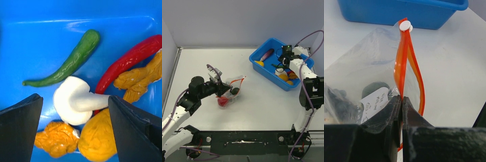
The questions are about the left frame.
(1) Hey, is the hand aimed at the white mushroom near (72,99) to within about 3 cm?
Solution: no
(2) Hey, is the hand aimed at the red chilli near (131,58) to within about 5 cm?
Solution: no
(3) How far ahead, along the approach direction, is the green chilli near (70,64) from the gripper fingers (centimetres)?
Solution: Around 8.7 cm to go.
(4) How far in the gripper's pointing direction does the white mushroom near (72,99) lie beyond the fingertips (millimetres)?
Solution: 46 mm.
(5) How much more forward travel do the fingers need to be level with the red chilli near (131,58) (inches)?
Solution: 3.2 in ahead.
